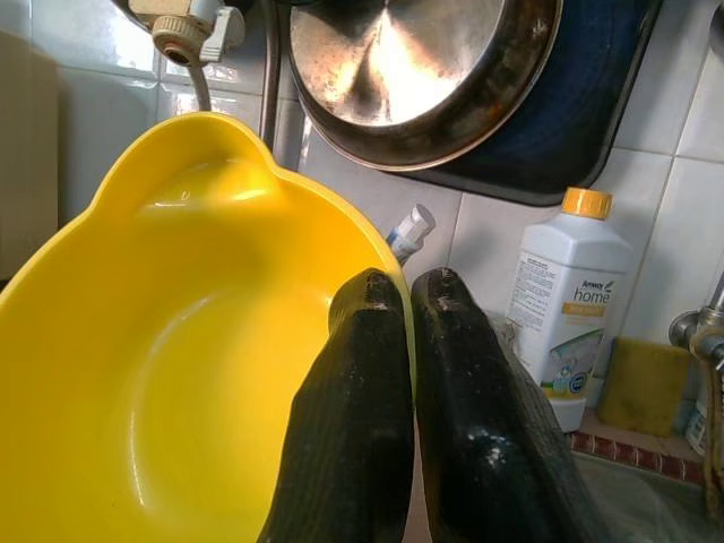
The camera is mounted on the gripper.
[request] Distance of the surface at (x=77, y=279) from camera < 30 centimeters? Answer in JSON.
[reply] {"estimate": true}
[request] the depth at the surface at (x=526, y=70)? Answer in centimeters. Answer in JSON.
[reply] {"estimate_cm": 39.1}
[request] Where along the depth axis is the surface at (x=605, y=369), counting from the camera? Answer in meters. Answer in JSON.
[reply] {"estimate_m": 0.474}
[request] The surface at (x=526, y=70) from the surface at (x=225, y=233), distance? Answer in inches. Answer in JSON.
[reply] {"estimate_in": 13.4}
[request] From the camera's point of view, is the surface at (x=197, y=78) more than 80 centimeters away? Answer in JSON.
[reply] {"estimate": false}
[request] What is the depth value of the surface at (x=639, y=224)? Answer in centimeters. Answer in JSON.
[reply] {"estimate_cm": 46.0}
